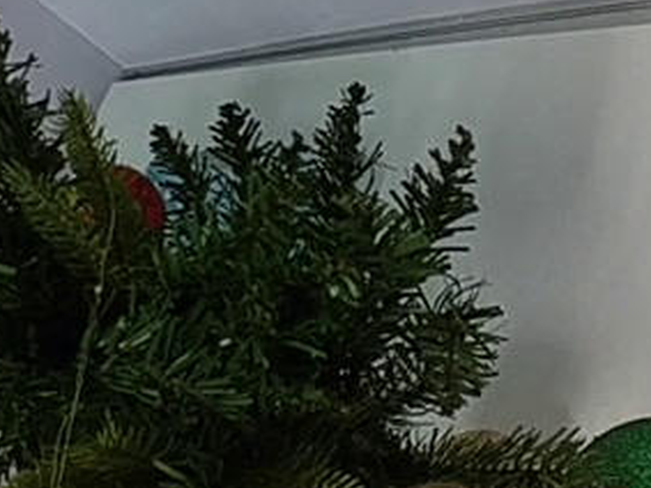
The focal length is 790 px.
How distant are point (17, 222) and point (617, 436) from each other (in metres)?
0.215

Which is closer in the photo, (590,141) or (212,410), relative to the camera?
(212,410)

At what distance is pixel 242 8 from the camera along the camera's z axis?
31.63 inches

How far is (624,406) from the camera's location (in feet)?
1.438

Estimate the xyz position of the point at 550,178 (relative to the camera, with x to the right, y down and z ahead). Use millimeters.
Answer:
(158, -44, 540)

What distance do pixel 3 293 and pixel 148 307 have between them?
4.2 cm

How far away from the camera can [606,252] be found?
0.489 m

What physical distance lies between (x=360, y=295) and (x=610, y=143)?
37.9 centimetres

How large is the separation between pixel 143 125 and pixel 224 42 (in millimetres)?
138

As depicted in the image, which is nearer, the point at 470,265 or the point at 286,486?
the point at 286,486

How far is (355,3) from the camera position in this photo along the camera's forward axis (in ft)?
2.385

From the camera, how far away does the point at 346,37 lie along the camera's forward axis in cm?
76.3

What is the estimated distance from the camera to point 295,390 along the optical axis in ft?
0.675

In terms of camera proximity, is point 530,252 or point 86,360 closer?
point 86,360

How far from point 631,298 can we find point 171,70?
669mm

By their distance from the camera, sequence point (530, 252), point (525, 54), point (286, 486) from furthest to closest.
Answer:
point (525, 54)
point (530, 252)
point (286, 486)

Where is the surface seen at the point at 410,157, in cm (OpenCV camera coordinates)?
(6.9, -6.9, 63.2)

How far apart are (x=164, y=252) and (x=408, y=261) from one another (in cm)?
6.9

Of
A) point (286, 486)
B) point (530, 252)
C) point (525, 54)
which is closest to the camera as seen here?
point (286, 486)

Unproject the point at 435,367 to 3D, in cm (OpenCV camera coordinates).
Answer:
(3.2, 3.7, 23.0)

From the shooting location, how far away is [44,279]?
0.219m

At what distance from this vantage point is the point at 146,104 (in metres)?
0.932

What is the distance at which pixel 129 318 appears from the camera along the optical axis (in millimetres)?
224
